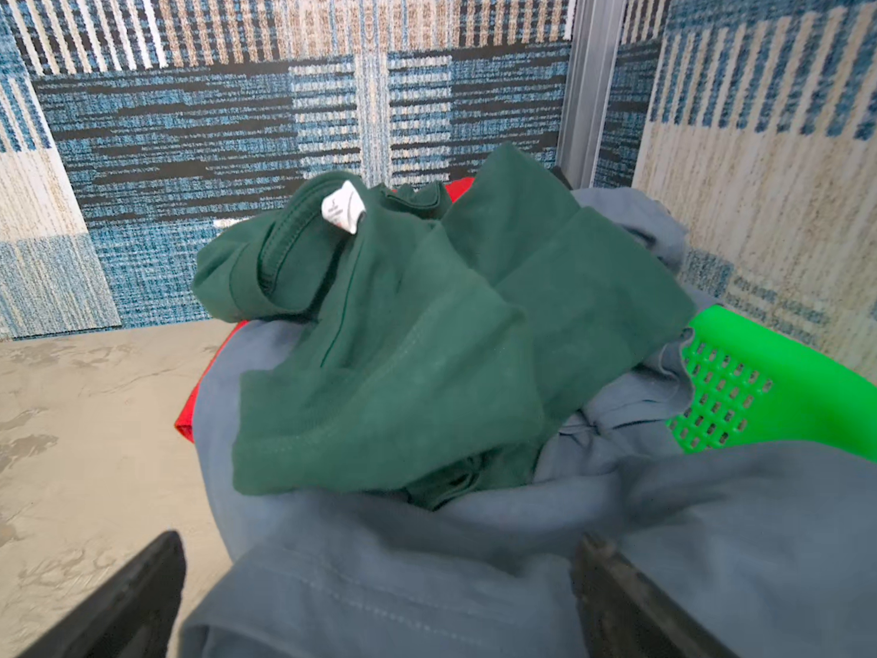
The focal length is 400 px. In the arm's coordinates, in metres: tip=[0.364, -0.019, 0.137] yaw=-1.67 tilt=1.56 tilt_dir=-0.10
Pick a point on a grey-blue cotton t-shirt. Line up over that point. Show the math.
Grey-blue cotton t-shirt: pixel (432, 599)
Going straight down, the gripper lands at: (378, 593)
Gap right in the image ~ 0.013 m
Gap up in the image ~ -0.001 m
Image right, in the arm's axes = (cos(yaw), sin(yaw)) = (cos(-1.67), sin(-1.67)) = (-0.099, -0.995)
Image up, in the arm's axes = (-sin(yaw), cos(yaw)) = (0.995, -0.099)
Move = gap right * image right + gap up * image up = 0.013 * (-0.099, -0.995) + (-0.001) * (0.995, -0.099) = (-0.002, -0.013) m
New position = tip + move = (0.364, -0.019) + (-0.002, -0.013) = (0.362, -0.032) m
Length of the move = sqrt((-0.002)**2 + (-0.013)**2) = 0.013 m
Lined up to begin with (within 0.02 m)? 0.013 < 0.02, so yes
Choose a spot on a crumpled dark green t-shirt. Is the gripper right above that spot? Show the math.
Crumpled dark green t-shirt: pixel (402, 366)
Going straight down, the gripper lands at: (378, 593)
Gap right in the image ~ 0.010 m
Gap up in the image ~ 0.042 m
Image right, in the arm's axes = (cos(yaw), sin(yaw)) = (cos(-1.67), sin(-1.67)) = (-0.099, -0.995)
Image up, in the arm's axes = (-sin(yaw), cos(yaw)) = (0.995, -0.099)
Move = gap right * image right + gap up * image up = 0.010 * (-0.099, -0.995) + 0.042 * (0.995, -0.099) = (0.041, -0.014) m
New position = tip + move = (0.364, -0.019) + (0.041, -0.014) = (0.405, -0.033) m
Length of the move = sqrt(0.041**2 + (-0.014)**2) = 0.043 m
Lined up (within 0.02 m)? 0.043 >= 0.02, so no
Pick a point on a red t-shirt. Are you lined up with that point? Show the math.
Red t-shirt: pixel (186, 419)
Going straight down, the gripper lands at: (378, 593)
Gap right in the image ~ -0.090 m
Gap up in the image ~ 0.089 m
Image right, in the arm's axes = (cos(yaw), sin(yaw)) = (cos(-1.67), sin(-1.67)) = (-0.099, -0.995)
Image up, in the arm's axes = (-sin(yaw), cos(yaw)) = (0.995, -0.099)
Move = gap right * image right + gap up * image up = -0.090 * (-0.099, -0.995) + 0.089 * (0.995, -0.099) = (0.097, 0.081) m
New position = tip + move = (0.364, -0.019) + (0.097, 0.081) = (0.461, 0.062) m
Length of the move = sqrt(0.097**2 + 0.081**2) = 0.126 m
Lined up (within 0.02 m)? 0.126 >= 0.02, so no
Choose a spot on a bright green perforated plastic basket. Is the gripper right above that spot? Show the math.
Bright green perforated plastic basket: pixel (800, 403)
Going straight down, the gripper lands at: (378, 593)
Gap right in the image ~ 0.202 m
Gap up in the image ~ 0.092 m
Image right, in the arm's axes = (cos(yaw), sin(yaw)) = (cos(-1.67), sin(-1.67)) = (-0.099, -0.995)
Image up, in the arm's axes = (-sin(yaw), cos(yaw)) = (0.995, -0.099)
Move = gap right * image right + gap up * image up = 0.202 * (-0.099, -0.995) + 0.092 * (0.995, -0.099) = (0.072, -0.210) m
New position = tip + move = (0.364, -0.019) + (0.072, -0.210) = (0.436, -0.229) m
Length of the move = sqrt(0.072**2 + (-0.210)**2) = 0.222 m
Lined up (within 0.02 m)? 0.222 >= 0.02, so no
